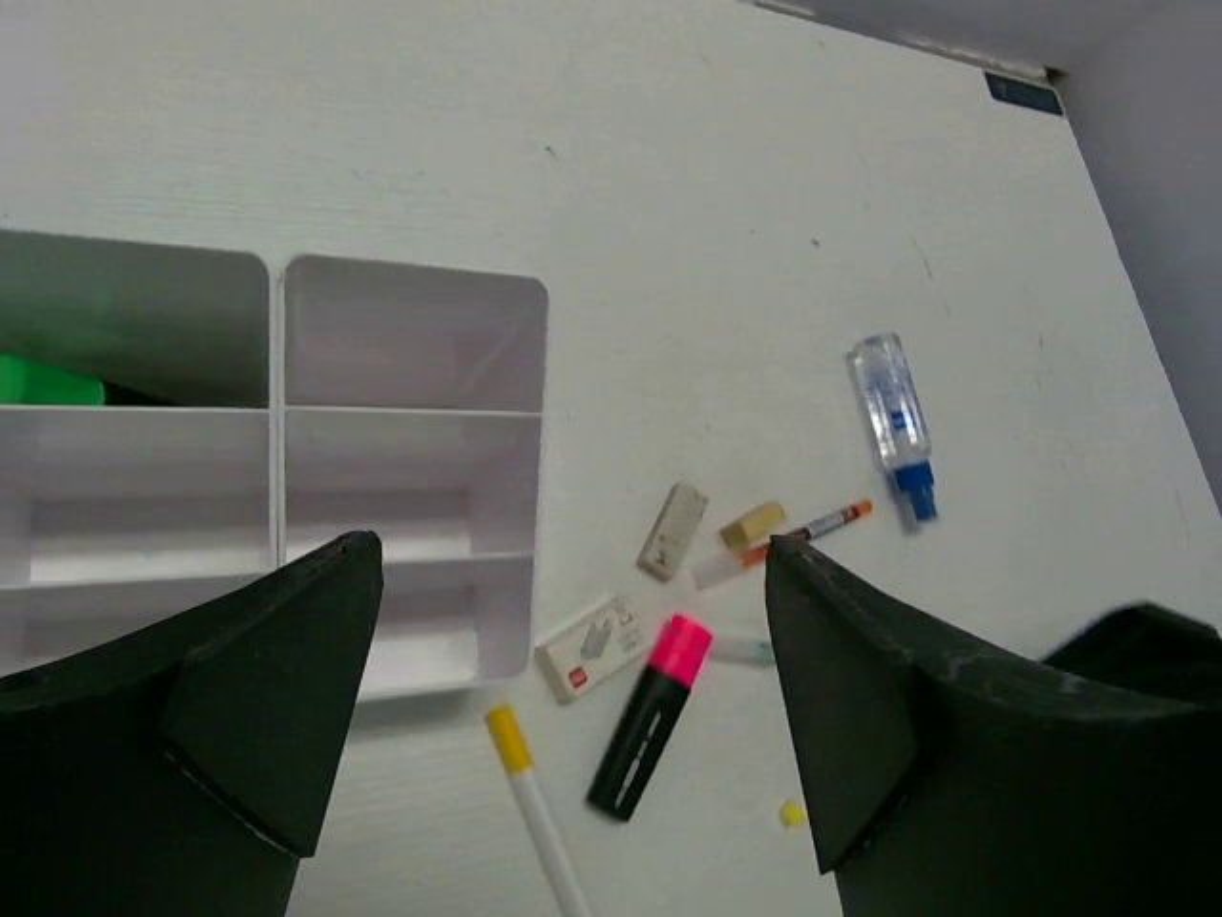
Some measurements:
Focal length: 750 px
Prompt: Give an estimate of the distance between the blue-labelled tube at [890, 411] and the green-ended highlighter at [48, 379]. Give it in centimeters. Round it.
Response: 45 centimeters

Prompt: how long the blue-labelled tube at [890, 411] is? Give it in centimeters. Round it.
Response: 13 centimeters

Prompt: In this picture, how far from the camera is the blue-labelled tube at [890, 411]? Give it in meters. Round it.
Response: 0.50 meters

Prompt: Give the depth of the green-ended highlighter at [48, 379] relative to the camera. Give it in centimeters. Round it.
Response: 27 centimeters

